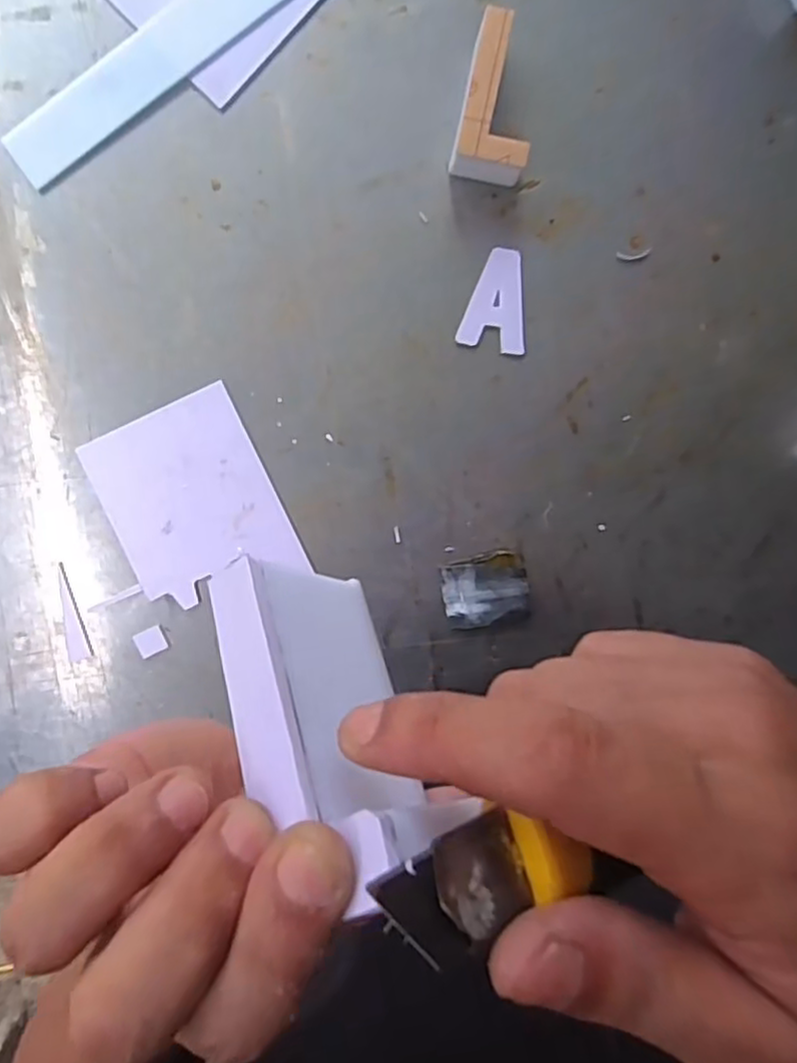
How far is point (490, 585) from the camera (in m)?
0.577
